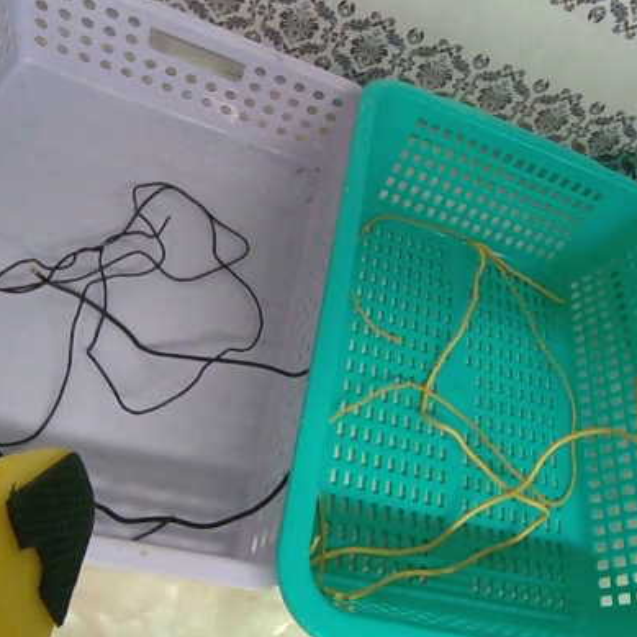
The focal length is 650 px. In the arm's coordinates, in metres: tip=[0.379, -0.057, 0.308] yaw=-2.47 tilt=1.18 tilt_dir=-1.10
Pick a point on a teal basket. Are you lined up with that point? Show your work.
Teal basket: pixel (623, 564)
Going straight down, the gripper lands: below the picture
Error right in the picture ≈ 0.280 m
Error up in the picture ≈ 0.070 m
Picture right, in the arm's axes = (cos(yaw), sin(yaw)) = (cos(-2.47), sin(-2.47)) = (-0.783, -0.622)
Picture up, in the arm's axes = (-sin(yaw), cos(yaw)) = (0.622, -0.783)
Move = error right * picture right + error up * picture up = 0.280 * (-0.783, -0.622) + 0.070 * (0.622, -0.783) = (-0.176, -0.229) m
New position = tip + move = (0.379, -0.057) + (-0.176, -0.229) = (0.203, -0.286) m
Distance to move = sqrt((-0.176)^2 + (-0.229)^2) = 0.289 m
Lined up (within 0.02 m)? 0.289 >= 0.02, so no
